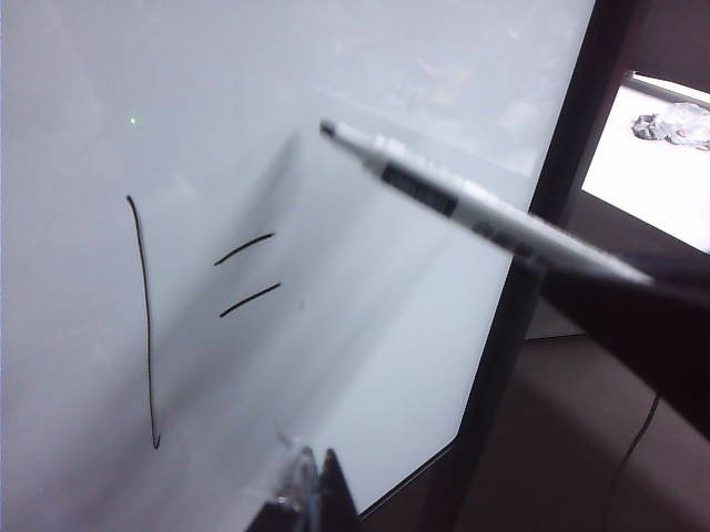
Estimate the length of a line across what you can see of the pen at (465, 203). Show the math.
Real span: about 11.7 cm
Edges: (321, 126), (597, 273)
Span in pixels = sqrt((597 - 321)^2 + (273 - 126)^2) = 313 px
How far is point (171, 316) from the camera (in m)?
0.20
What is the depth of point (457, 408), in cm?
48.7
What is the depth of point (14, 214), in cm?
14.6
